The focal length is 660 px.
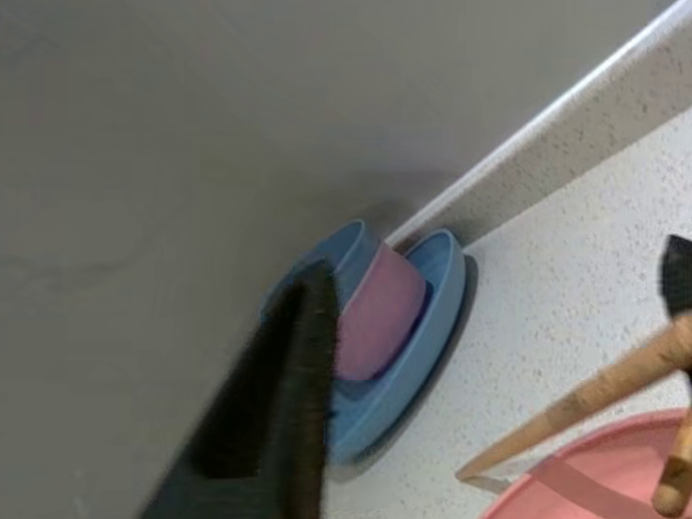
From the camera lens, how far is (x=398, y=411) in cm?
40.6

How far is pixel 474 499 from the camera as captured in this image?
0.279 metres

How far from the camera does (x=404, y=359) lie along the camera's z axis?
1.342 ft

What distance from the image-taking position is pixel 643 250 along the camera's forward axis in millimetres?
279

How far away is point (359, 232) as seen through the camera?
499 millimetres

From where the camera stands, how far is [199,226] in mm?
596

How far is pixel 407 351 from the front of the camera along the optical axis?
0.412 m
